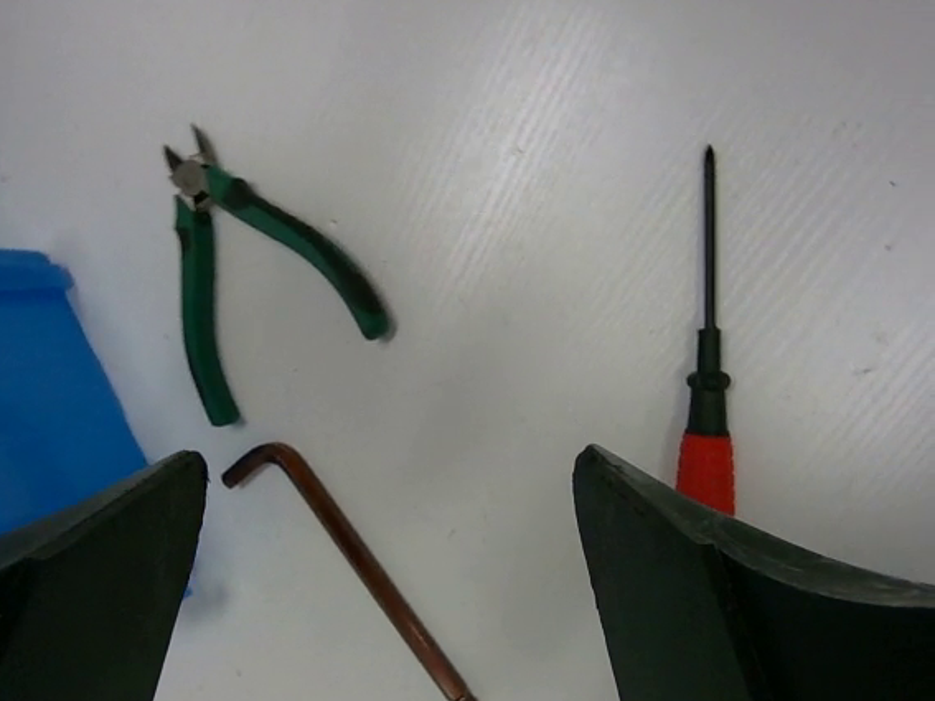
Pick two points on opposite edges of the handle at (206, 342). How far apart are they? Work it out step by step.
True size ≈ 11.4 cm
Endpoints: (187, 205), (218, 424)
Size in pixels = √((218 - 187)² + (424 - 205)²) = 221 px
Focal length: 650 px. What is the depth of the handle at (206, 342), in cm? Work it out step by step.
Depth = focal length · true size / size in pixels = 650 · 11.4 / 221 = 33.5 cm
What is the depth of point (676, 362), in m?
0.269
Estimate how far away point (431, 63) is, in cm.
28.9
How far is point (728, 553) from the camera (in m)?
0.084
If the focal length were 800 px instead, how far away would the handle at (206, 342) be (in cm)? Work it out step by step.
Depth = focal length · true size / size in pixels = 800 · 11.4 / 221 = 41.3 cm
